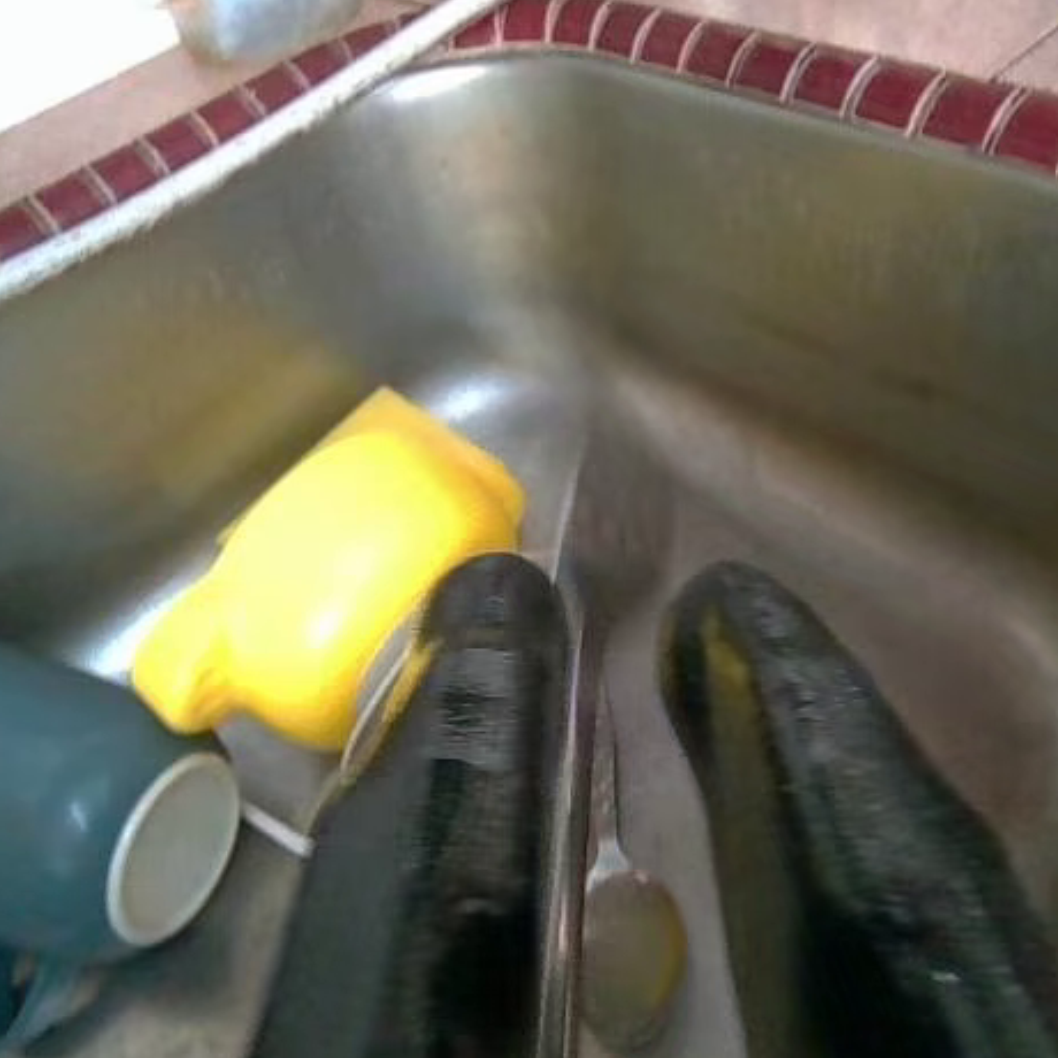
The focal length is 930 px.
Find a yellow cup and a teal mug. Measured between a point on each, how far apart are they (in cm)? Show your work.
Yellow cup: pixel (323, 573), depth: about 25.5 cm
Teal mug: pixel (1, 801), depth: about 25.4 cm
Gap across the image: about 10.9 cm
Depth gap = 25.5 - 25.4 = 0.1 cm
Straight-line distance = sqrt(gap across the image^2 + depth gap^2) = sqrt(10.9^2 + 0.1^2) = 10.9 cm
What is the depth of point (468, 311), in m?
0.38
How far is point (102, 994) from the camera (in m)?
0.29
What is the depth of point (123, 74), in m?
0.33
